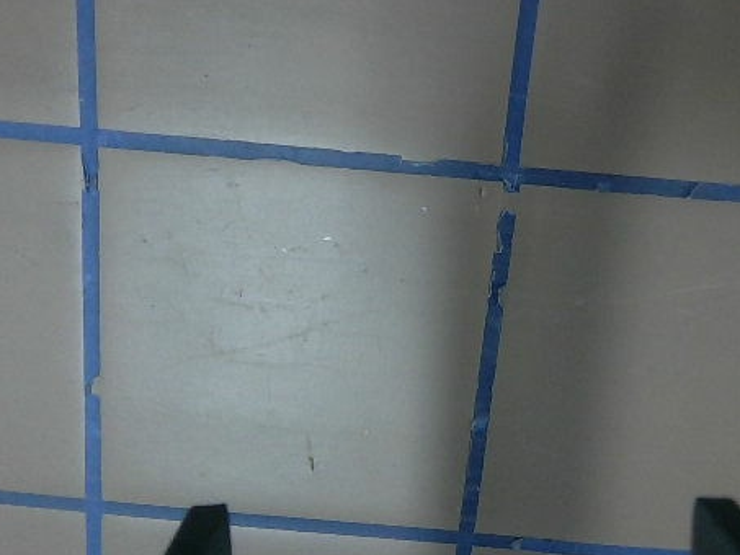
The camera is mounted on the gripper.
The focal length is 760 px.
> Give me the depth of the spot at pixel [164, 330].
The spot at pixel [164, 330] sits about 18.3 inches away.
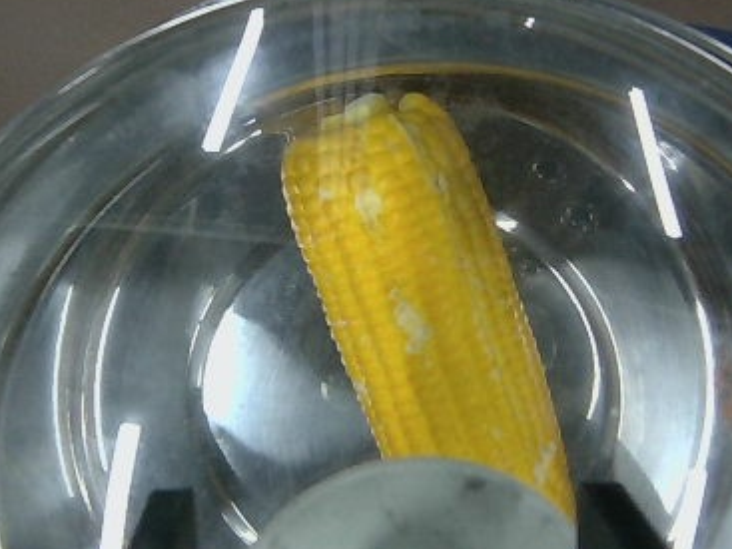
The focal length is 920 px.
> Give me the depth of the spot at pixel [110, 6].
The spot at pixel [110, 6] sits about 12.0 inches away.
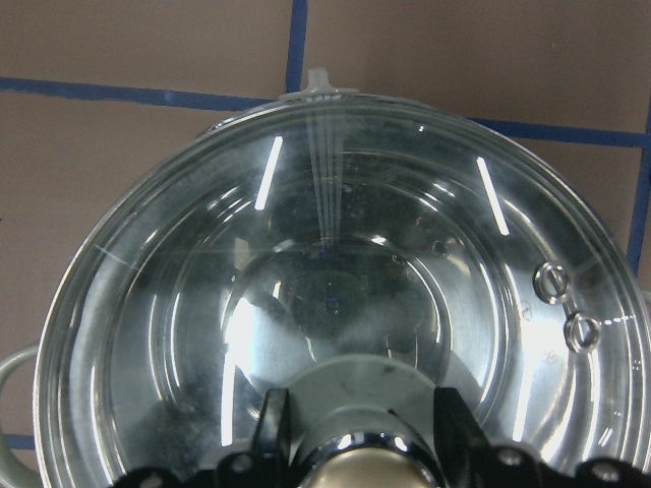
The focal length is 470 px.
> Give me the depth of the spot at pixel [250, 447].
The spot at pixel [250, 447] sits about 4.7 inches away.
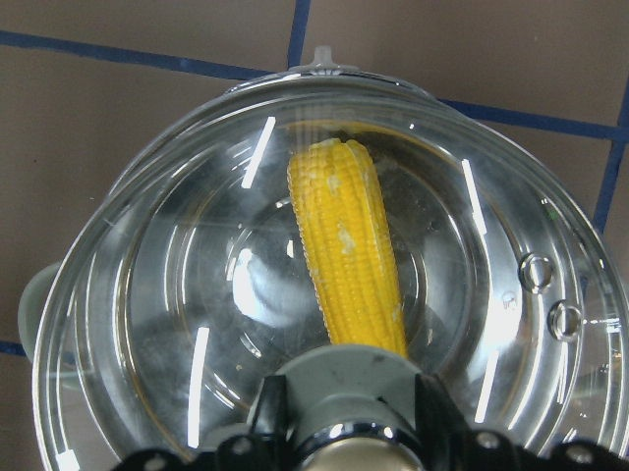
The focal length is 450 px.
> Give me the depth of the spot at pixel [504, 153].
The spot at pixel [504, 153] sits about 7.8 inches away.
